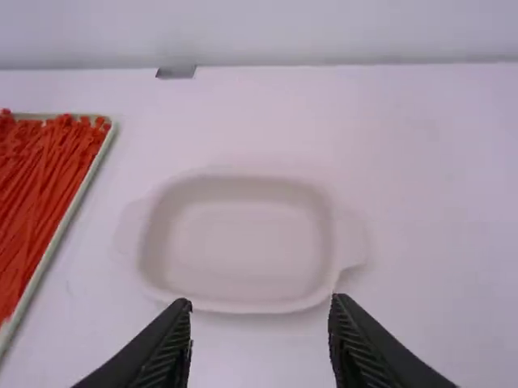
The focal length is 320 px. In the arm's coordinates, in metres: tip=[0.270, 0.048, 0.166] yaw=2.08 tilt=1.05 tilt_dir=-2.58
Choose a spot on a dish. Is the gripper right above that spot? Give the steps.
Dish: pixel (243, 242)
Going straight down, the gripper lands at: (285, 376)
Offset right in the picture: about -0.038 m
Offset up in the picture: about 0.123 m
Picture right, in the arm's axes = (cos(yaw), sin(yaw)) = (cos(2.08), sin(2.08)) = (-0.487, 0.873)
Picture up, in the arm's axes = (-sin(yaw), cos(yaw)) = (-0.873, -0.487)
Move = offset right * picture right + offset up * picture up = -0.038 * (-0.487, 0.873) + 0.123 * (-0.873, -0.487) = (-0.089, -0.093) m
New position = tip + move = (0.270, 0.048) + (-0.089, -0.093) = (0.181, -0.045) m
Length of the move = sqrt((-0.089)^2 + (-0.093)^2) = 0.129 m
Lined up (within 0.02 m)? 0.129 >= 0.02, so no
